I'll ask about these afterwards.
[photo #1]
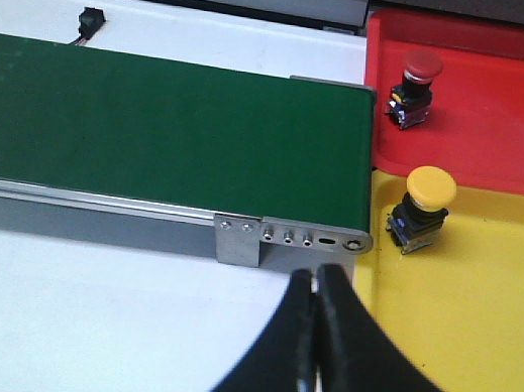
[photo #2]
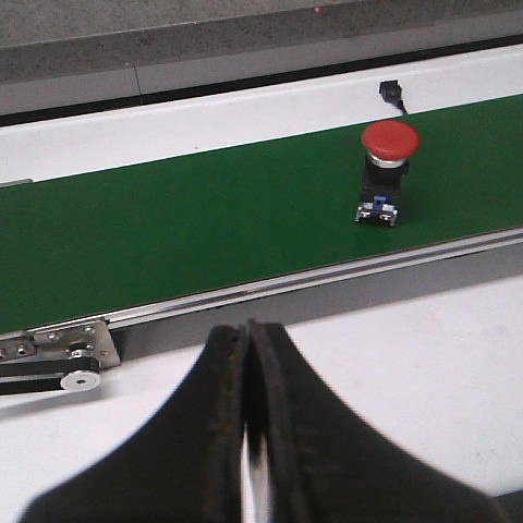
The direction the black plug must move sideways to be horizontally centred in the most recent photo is left.
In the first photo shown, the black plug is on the left.
